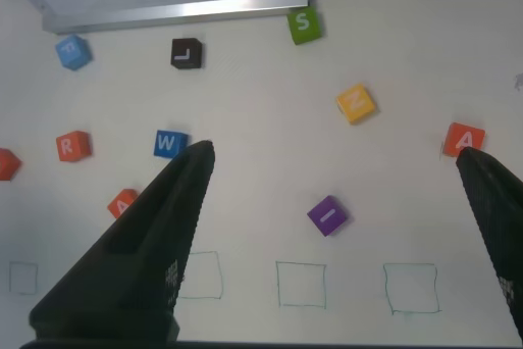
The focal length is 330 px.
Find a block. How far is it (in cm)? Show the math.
Position in the image: (72, 49)
Endpoints: (65, 39), (81, 65)
Apparent size = √((81 - 65)² + (65 - 39)²) = 31 px
Physical size ≈ 3.5 cm
Depth = focal length · physical size / apparent size = 330 · 3.5 / 31 = 37.3 cm
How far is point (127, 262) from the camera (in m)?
0.074
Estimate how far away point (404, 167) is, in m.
0.333
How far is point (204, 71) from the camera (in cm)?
37.7
